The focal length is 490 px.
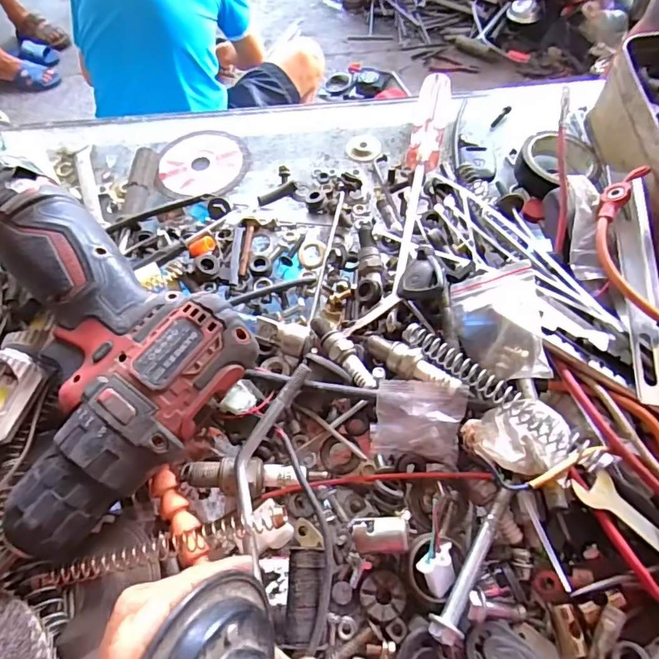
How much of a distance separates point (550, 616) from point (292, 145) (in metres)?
0.362

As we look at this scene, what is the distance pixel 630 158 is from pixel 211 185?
30.3cm

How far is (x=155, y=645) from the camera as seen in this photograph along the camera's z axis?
14.0 cm

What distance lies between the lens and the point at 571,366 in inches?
10.50

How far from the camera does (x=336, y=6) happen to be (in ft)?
7.913

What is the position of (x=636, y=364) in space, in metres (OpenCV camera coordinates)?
(0.165, 0.019, 0.264)

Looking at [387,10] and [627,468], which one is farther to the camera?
[387,10]

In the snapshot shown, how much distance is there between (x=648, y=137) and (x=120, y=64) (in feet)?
4.610

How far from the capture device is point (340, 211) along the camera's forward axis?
35.7 cm

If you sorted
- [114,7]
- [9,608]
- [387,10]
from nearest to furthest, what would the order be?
[9,608] → [114,7] → [387,10]

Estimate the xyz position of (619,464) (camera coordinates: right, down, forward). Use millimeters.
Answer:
(146, 68, 246)

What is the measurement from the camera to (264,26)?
2433 mm

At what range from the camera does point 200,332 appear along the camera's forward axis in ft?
0.801

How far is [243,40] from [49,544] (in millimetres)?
1611

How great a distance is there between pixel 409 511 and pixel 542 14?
2.616m

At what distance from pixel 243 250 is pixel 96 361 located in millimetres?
135

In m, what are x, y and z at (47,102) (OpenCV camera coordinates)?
(-1.245, -1.002, 2.166)

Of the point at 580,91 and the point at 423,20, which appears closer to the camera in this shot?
the point at 580,91

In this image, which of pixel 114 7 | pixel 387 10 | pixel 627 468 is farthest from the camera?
pixel 387 10

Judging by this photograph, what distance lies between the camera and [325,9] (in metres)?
2.437

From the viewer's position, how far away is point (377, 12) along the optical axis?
7.726ft

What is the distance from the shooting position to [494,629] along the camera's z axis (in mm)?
232

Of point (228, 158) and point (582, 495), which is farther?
point (228, 158)
